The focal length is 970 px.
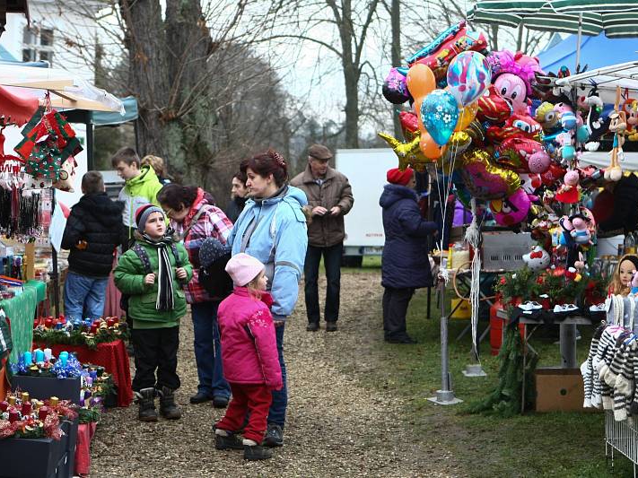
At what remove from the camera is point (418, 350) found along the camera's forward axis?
1029 centimetres

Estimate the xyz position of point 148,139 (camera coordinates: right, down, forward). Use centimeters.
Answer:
(-240, -140, 1365)

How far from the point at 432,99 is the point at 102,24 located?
7580 millimetres

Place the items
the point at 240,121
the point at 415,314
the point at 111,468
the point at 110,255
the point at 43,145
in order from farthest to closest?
the point at 240,121 → the point at 415,314 → the point at 110,255 → the point at 43,145 → the point at 111,468

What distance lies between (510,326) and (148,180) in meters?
4.26

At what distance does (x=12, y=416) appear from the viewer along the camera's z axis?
4.92 meters

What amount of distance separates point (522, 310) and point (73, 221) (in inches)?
166

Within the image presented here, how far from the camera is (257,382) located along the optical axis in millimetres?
6132

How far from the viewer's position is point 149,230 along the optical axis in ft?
23.2

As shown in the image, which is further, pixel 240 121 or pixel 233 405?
pixel 240 121

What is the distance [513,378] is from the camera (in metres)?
7.29

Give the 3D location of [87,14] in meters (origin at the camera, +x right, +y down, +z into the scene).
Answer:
(-3.15, -3.05, 13.17)

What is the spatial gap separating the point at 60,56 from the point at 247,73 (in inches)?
110

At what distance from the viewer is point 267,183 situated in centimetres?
644

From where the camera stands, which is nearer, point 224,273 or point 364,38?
point 224,273

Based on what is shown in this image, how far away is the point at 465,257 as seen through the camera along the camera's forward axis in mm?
10066

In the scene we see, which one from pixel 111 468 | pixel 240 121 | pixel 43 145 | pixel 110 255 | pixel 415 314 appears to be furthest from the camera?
pixel 240 121

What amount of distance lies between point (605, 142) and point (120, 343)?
541 centimetres

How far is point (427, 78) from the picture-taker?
7.39 meters

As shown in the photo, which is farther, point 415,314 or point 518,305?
point 415,314

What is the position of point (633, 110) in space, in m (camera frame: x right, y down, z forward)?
(2.30, -0.94, 7.04)

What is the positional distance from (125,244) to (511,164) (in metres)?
3.72

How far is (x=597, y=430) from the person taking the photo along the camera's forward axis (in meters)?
6.72
